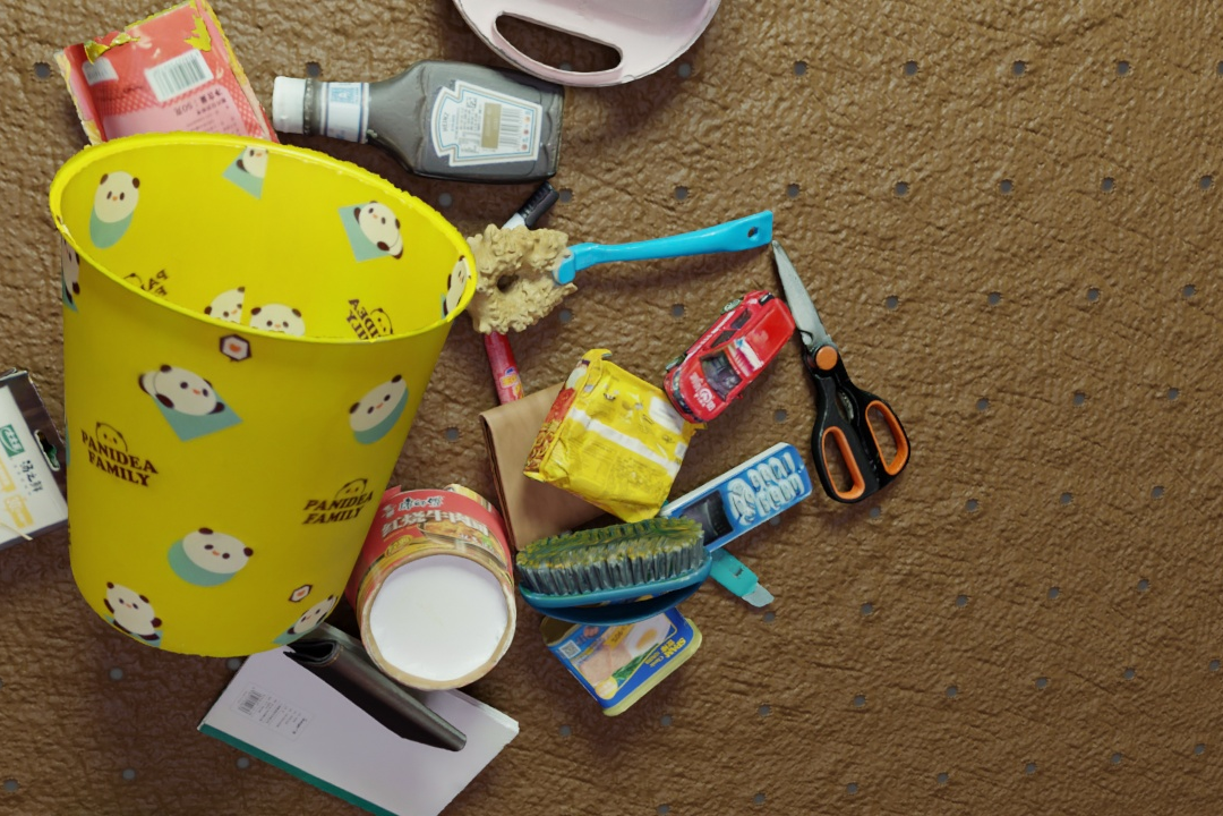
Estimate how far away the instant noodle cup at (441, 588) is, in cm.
76.8
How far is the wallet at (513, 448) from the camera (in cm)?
79.1
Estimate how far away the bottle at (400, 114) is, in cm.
71.3
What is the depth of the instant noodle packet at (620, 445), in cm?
77.8
